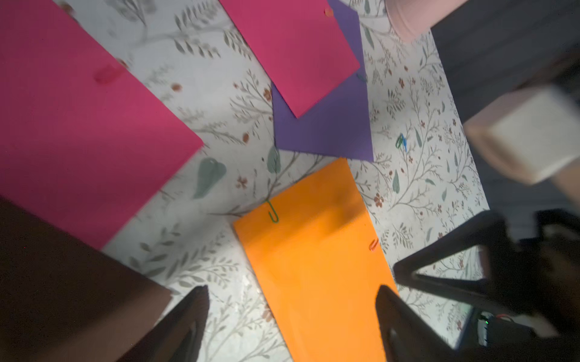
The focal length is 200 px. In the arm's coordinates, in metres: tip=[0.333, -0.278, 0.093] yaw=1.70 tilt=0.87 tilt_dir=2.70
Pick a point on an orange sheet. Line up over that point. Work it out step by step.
Orange sheet: pixel (313, 265)
Where the gripper would land: (237, 269)
Gap right in the picture: about 0.075 m
Gap up in the picture: about -0.003 m
Picture right, in the arm's axes = (cos(yaw), sin(yaw)) = (cos(1.70), sin(1.70)) = (-0.129, 0.992)
Picture up, in the arm's axes = (-sin(yaw), cos(yaw)) = (-0.992, -0.129)
Move = gap right * picture right + gap up * picture up = 0.075 * (-0.129, 0.992) + (-0.003) * (-0.992, -0.129) = (-0.007, 0.075) m
New position = tip + move = (0.333, -0.278) + (-0.007, 0.075) = (0.326, -0.203) m
Distance to move = sqrt((-0.007)^2 + 0.075^2) = 0.075 m
Lined up before the move (within 0.02 m)? 0.075 >= 0.02, so no
